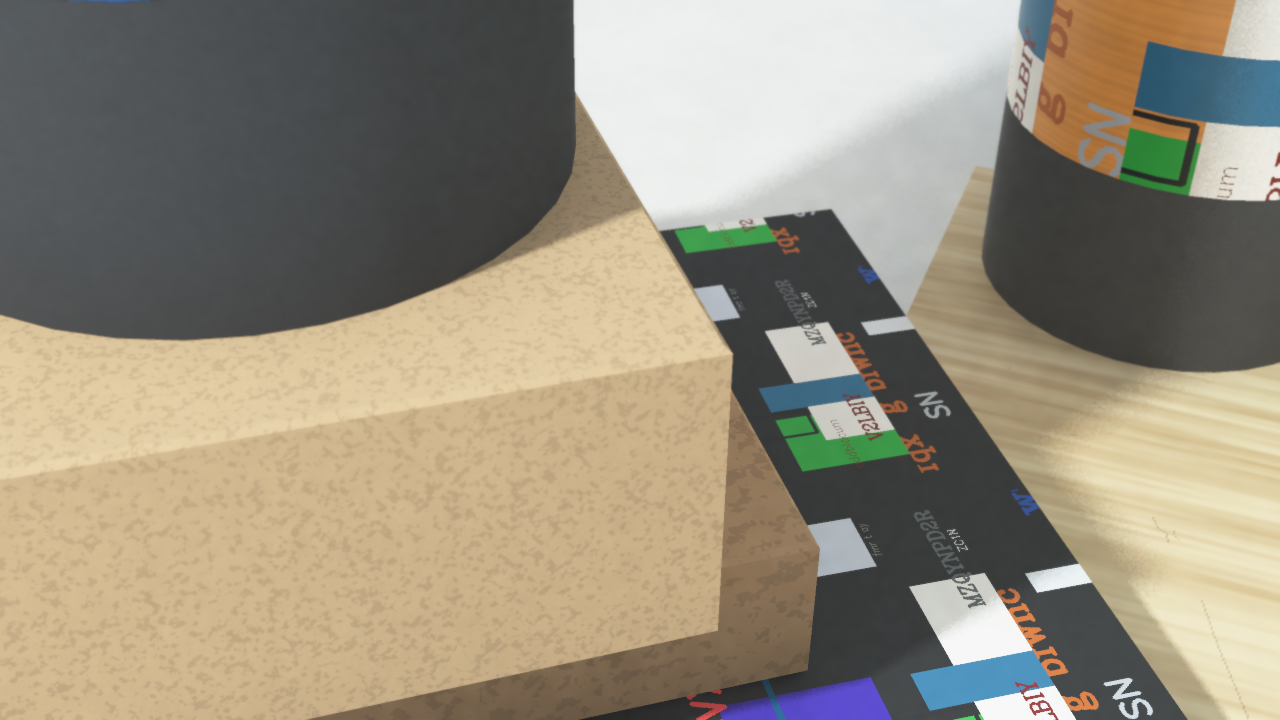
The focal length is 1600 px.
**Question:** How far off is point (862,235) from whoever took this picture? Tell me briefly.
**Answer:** Close to 14.5 in.

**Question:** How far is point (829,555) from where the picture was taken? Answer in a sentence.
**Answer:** It's roughly 10.0 in from the lens.

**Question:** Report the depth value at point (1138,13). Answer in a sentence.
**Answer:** That's 11.3 in.

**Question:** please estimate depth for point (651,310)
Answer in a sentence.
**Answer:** I'd say 7.2 in.

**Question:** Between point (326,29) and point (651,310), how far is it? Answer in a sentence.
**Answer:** I'd say 1.9 in.

